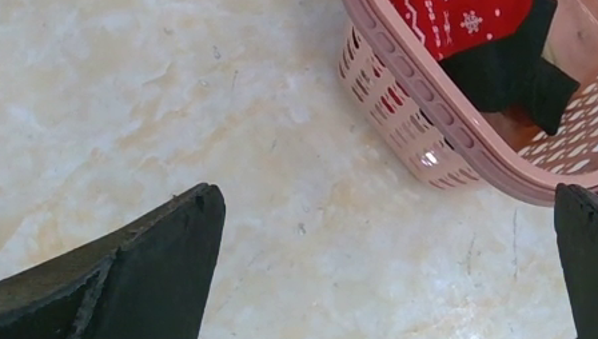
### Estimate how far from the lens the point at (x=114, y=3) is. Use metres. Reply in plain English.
Estimated at 0.437 m.

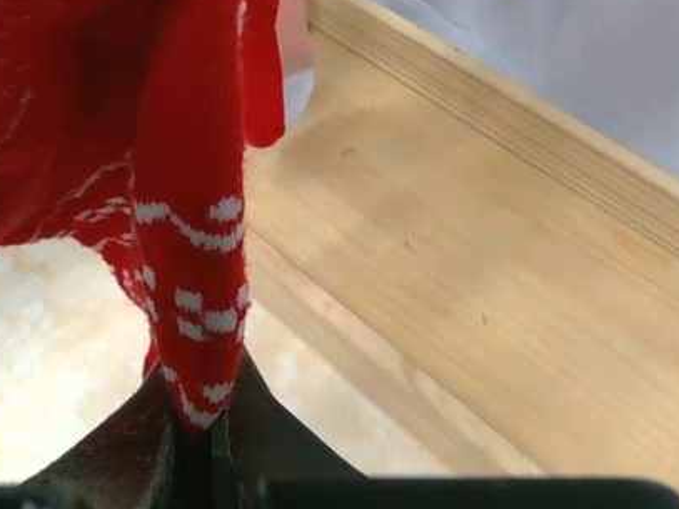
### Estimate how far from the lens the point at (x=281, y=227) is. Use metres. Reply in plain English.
Estimated at 0.519 m.

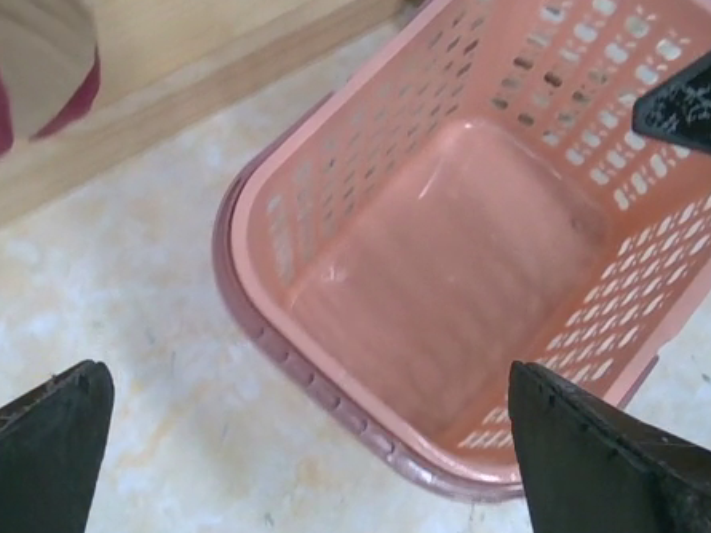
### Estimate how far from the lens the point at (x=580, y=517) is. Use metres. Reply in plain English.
Estimated at 0.110 m.

